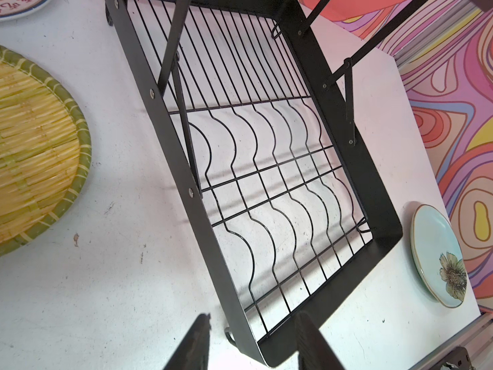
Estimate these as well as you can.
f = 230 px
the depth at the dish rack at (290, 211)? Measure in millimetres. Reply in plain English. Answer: About 316 mm from the camera.
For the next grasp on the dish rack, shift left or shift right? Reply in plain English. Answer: The answer is right.
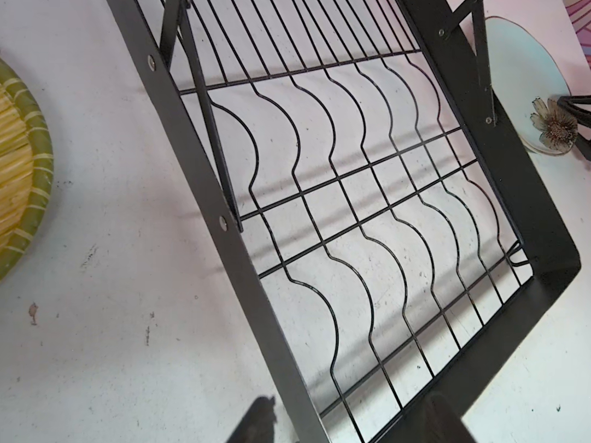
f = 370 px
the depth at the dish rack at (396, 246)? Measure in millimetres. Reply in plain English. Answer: About 310 mm from the camera.
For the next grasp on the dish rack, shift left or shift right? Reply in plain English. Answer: The answer is right.
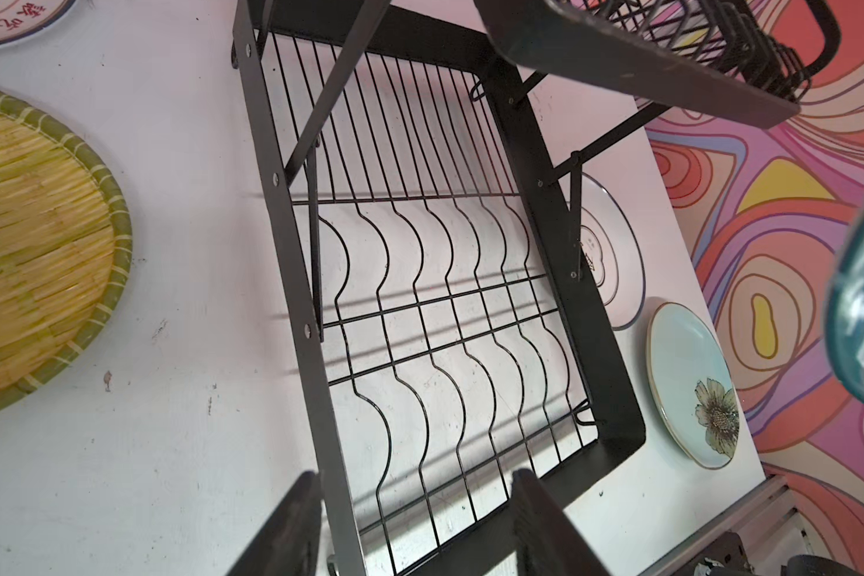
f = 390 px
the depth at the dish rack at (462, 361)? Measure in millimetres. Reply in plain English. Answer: About 349 mm from the camera.
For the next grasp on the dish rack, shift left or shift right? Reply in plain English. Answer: The answer is right.
